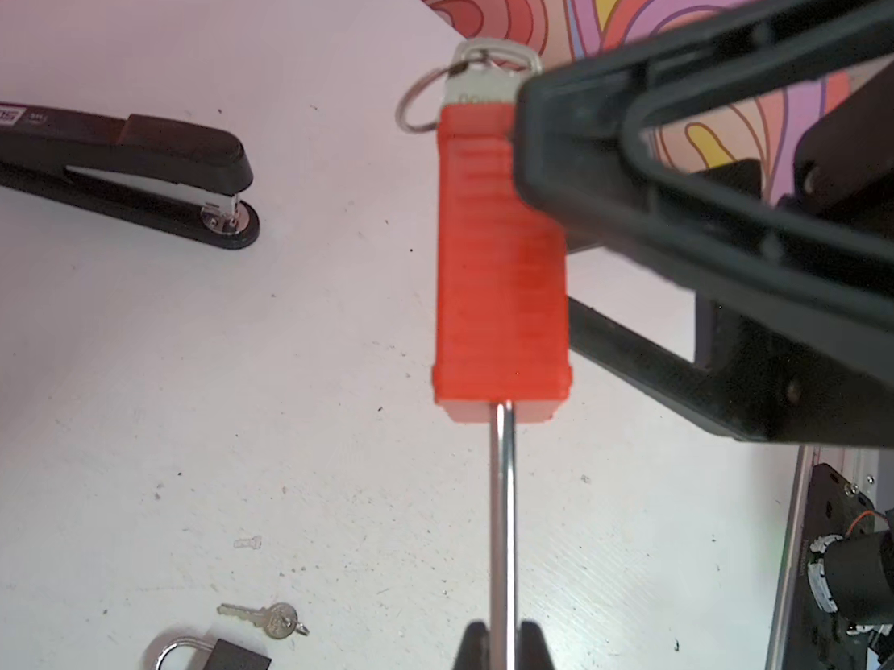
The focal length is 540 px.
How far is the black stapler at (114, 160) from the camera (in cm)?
34.0
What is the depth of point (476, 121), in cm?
8.8
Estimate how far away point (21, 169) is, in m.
0.322
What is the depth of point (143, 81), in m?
0.392
